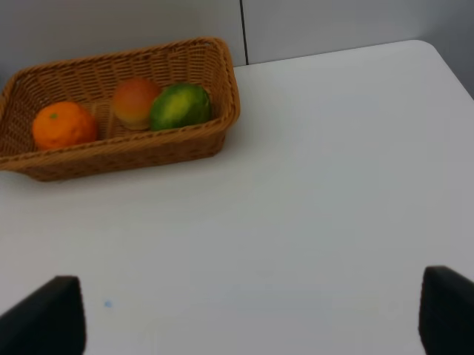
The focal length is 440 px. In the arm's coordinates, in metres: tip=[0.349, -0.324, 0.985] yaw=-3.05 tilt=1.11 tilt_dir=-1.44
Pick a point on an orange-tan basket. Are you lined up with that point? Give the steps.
Orange-tan basket: pixel (134, 148)
Spot straight below the gripper: below the picture
Error right in the picture ≈ -0.131 m
Error up in the picture ≈ 0.283 m
Picture right, in the arm's axes = (cos(yaw), sin(yaw)) = (cos(-3.05), sin(-3.05)) = (-0.996, -0.091)
Picture up, in the arm's axes = (-sin(yaw), cos(yaw)) = (0.091, -0.996)
Move = error right × picture right + error up × picture up = -0.131 × (-0.996, -0.091) + 0.283 × (0.091, -0.996) = (0.156, -0.270) m
Target = tip + move = (0.349, -0.324) + (0.156, -0.270) = (0.505, -0.594) m
Length of the move = √(0.156² + (-0.270)²) = 0.312 m
Lined up (within 0.02 m)? 0.312 ≥ 0.02, so no
